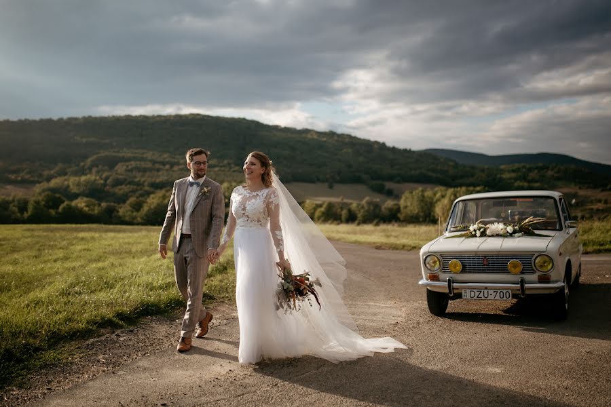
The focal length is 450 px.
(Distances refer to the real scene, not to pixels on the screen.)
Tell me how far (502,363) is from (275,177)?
3.48 m

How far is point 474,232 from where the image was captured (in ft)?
25.2

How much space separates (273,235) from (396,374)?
2076 millimetres

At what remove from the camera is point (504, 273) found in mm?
6723

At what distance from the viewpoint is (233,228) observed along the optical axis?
5.83 m

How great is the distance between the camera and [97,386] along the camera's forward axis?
443 cm

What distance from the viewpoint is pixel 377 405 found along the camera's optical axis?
384cm

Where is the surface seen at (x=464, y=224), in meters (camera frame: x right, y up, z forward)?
(2.94, -0.39, 8.32)

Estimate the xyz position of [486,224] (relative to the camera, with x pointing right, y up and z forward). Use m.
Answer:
(3.27, -0.39, 8.13)

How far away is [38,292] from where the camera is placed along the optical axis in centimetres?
852

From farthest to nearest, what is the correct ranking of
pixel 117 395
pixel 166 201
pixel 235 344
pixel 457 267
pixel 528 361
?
pixel 166 201 → pixel 457 267 → pixel 235 344 → pixel 528 361 → pixel 117 395

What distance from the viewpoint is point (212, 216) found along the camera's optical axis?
19.3 ft

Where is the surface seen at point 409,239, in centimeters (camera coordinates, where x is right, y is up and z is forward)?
(546, -191, 2375)

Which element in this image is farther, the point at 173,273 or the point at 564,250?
the point at 173,273

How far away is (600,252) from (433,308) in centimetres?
1179

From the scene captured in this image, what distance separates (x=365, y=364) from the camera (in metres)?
4.96

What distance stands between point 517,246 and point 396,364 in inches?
119

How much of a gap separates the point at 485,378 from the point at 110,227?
3726 cm

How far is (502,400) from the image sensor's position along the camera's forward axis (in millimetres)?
3902

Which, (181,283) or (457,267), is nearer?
(181,283)

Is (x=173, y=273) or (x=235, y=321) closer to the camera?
(x=235, y=321)

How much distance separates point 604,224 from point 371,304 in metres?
17.4

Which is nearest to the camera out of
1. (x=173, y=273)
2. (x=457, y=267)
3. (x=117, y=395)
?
(x=117, y=395)
